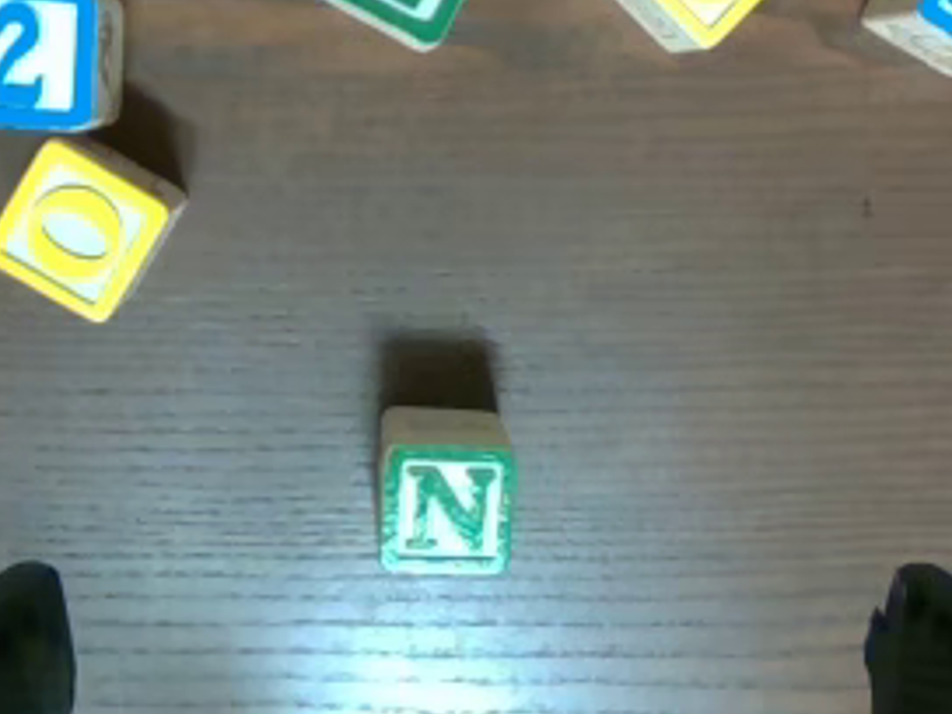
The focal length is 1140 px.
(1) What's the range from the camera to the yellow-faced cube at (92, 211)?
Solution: 24.0 centimeters
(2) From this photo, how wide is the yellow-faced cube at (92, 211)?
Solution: 3.0 centimeters
